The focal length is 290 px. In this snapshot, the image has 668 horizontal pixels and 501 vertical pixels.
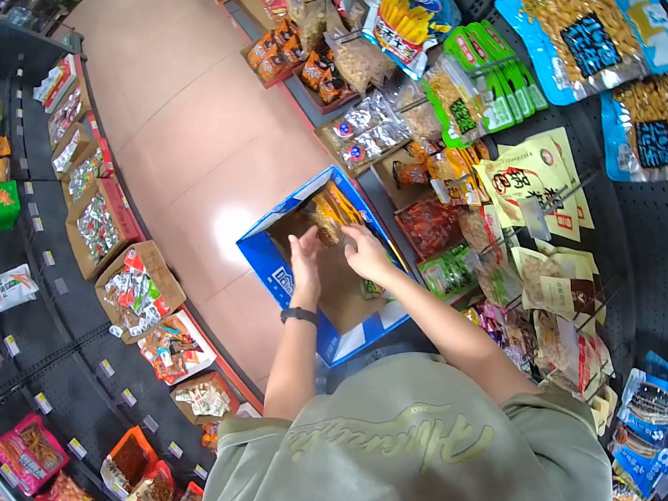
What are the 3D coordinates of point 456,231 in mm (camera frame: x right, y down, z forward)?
(451, -71, 990)

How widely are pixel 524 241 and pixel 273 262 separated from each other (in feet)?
2.07

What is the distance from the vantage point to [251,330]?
1.30 meters

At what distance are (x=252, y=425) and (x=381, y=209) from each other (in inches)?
34.10

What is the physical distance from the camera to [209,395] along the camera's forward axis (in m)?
1.14

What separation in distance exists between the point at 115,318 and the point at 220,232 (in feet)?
2.23

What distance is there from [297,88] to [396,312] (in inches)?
34.47

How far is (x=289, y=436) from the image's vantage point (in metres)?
0.25

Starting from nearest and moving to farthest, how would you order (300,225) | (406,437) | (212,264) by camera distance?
(406,437)
(300,225)
(212,264)

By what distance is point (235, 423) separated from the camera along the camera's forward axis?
11.57 inches

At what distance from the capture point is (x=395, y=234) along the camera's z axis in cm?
107.8

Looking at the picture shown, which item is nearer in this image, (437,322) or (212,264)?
(437,322)

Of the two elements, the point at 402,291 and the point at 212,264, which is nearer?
the point at 402,291

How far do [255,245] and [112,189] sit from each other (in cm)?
92.5

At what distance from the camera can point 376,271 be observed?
1.434 feet

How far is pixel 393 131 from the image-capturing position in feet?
3.06

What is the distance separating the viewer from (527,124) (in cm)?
45.4

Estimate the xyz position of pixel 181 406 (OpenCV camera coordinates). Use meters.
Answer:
(-0.724, 0.734, 1.077)

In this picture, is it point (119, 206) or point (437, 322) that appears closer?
point (437, 322)

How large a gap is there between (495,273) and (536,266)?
31.1cm

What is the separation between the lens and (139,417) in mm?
850

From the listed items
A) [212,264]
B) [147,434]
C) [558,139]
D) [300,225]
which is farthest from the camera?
[212,264]

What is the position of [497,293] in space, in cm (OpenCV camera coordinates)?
(50.8, 13.0, 78.2)
